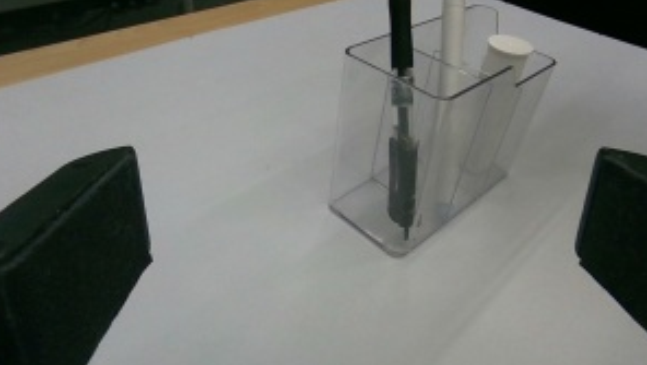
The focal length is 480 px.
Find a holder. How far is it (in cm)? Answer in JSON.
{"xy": [473, 106], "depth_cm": 22.3}
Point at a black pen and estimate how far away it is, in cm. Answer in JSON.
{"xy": [403, 145], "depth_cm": 22.7}
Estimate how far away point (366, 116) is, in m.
0.237
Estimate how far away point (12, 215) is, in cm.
6.2
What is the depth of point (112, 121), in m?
0.349
